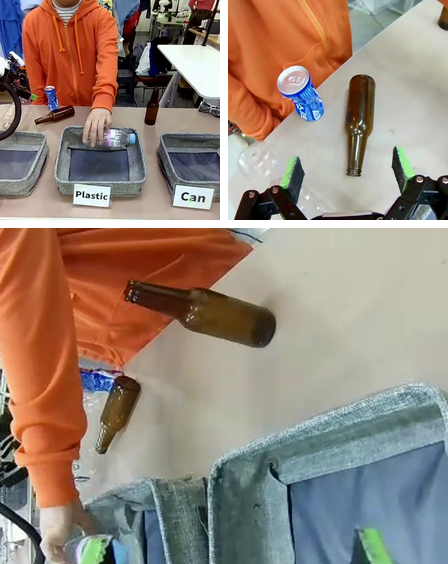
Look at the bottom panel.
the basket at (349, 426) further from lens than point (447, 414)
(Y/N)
Y
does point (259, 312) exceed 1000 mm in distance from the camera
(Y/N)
N
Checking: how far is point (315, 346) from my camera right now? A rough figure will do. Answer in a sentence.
From the lens, point (315, 346) is about 50 cm away.
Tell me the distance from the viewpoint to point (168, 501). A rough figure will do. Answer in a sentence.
The estimated depth of point (168, 501) from the camera is 54 cm.
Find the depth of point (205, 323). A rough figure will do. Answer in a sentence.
The estimated depth of point (205, 323) from the camera is 52 cm.
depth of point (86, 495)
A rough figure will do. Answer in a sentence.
The range from the camera to point (86, 495) is 111 cm.
